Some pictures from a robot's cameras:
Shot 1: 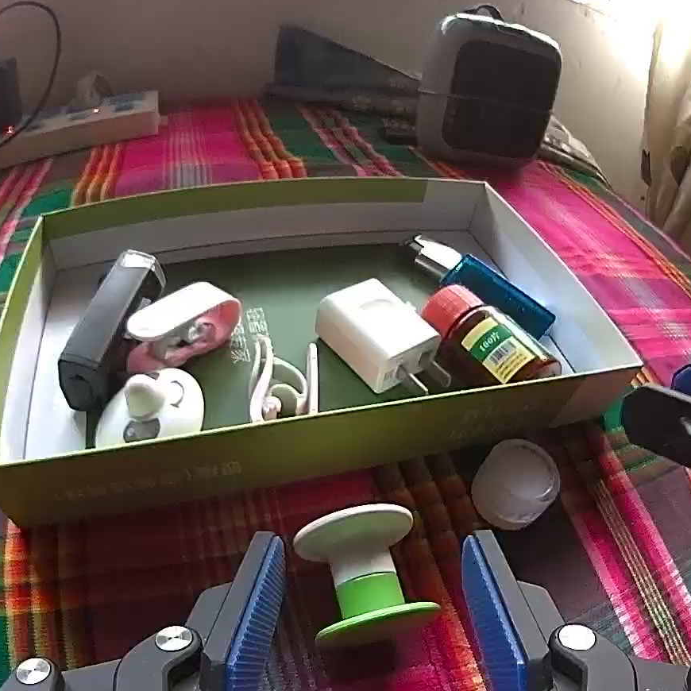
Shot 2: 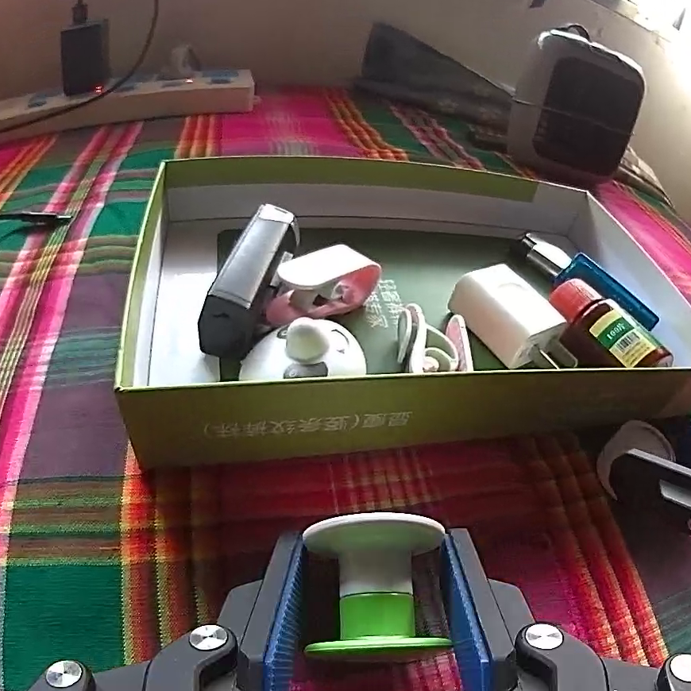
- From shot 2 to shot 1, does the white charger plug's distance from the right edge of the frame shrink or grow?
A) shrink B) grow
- B)
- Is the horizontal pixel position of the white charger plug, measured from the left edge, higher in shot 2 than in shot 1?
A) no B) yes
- B)
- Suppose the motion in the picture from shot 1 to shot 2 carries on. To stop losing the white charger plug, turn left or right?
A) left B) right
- B)
